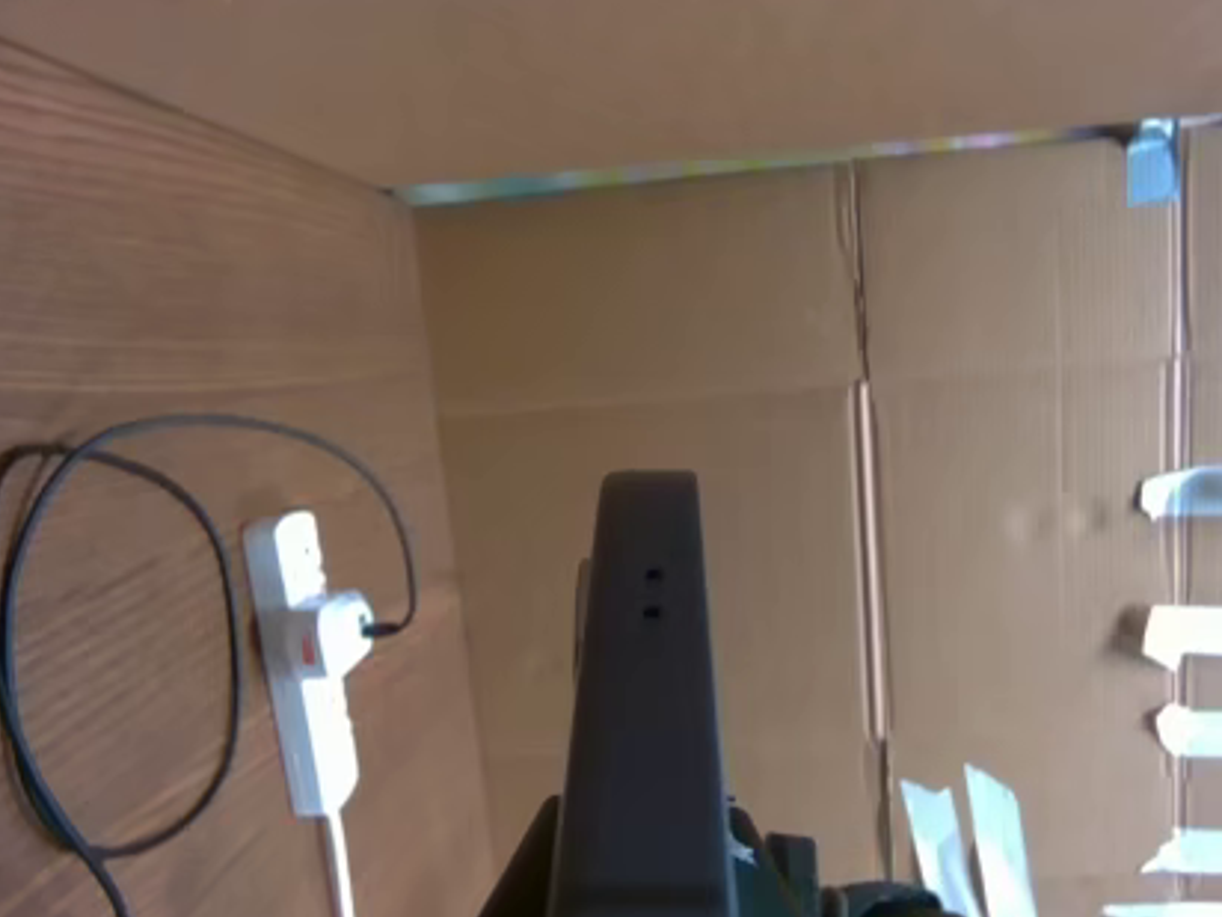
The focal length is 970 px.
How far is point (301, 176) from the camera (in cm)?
73.6
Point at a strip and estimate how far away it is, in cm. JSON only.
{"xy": [1187, 627], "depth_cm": 97.7}
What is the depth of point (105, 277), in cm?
50.6
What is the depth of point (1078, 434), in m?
0.956
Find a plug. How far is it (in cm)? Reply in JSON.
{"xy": [312, 621], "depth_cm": 61.9}
